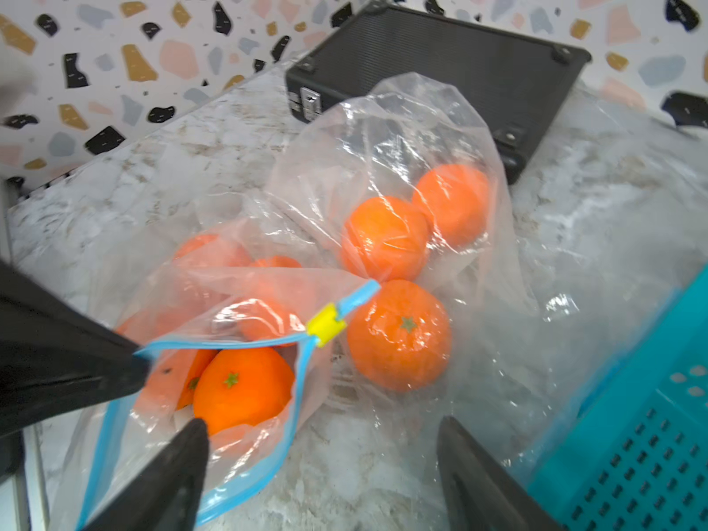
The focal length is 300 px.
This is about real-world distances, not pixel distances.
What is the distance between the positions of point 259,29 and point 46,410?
0.610 meters

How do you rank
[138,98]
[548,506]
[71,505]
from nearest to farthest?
[548,506] → [71,505] → [138,98]

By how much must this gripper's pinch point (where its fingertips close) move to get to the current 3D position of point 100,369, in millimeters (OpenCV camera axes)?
(-92, -11, 15)

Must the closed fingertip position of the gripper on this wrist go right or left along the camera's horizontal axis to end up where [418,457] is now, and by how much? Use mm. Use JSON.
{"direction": "right", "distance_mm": 56}

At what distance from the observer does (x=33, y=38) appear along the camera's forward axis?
13.35 inches

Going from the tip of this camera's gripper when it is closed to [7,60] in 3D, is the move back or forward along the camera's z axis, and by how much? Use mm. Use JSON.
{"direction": "back", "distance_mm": 33}

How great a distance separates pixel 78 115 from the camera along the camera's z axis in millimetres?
413

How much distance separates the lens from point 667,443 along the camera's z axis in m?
0.233

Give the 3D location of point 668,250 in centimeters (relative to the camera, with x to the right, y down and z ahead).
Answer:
(29.0, -1.3, 31.1)

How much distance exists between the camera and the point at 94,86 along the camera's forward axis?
0.406 meters

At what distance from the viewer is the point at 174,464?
0.070m

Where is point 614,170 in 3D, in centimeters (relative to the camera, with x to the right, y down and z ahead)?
(28.3, -9.8, 36.0)

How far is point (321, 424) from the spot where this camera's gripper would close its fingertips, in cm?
16.0

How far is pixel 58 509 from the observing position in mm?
208

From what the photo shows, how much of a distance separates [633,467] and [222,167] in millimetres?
469

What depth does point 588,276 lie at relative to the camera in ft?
0.980

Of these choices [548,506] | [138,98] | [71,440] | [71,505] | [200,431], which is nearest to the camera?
[200,431]

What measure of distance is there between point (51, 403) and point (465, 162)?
281 mm

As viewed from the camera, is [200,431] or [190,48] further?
[190,48]

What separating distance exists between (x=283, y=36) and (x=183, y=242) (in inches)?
17.60

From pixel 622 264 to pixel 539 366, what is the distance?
0.132 meters

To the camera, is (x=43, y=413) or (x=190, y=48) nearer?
(x=43, y=413)

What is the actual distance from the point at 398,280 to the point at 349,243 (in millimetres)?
46

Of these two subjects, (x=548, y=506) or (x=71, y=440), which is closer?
(x=548, y=506)

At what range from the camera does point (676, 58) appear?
38.8cm

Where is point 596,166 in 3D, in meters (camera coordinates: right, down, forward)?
(0.268, -0.103, 0.363)

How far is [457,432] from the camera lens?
3.49 inches
